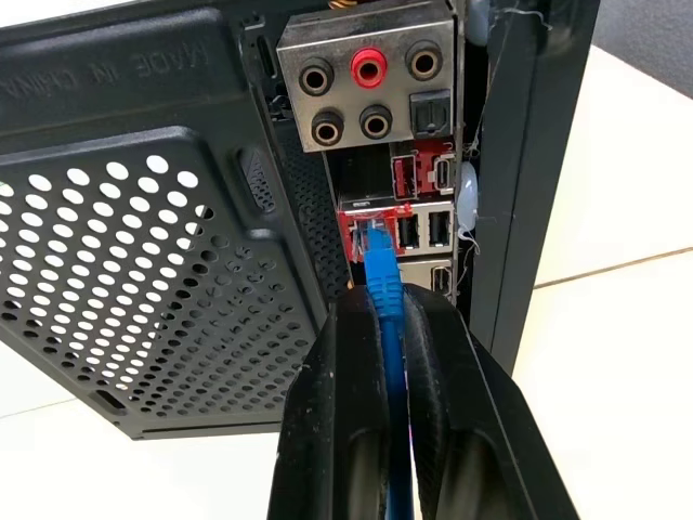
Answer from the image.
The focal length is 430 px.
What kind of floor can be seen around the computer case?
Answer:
The floor is covered in pale, cream-white tiles.
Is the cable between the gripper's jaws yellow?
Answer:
No, it's blue.
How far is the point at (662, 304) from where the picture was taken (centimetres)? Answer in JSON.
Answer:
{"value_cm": 21.9}
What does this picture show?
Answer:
A black gripper holds a blue cable at one of the ports on the back of a black computer case.
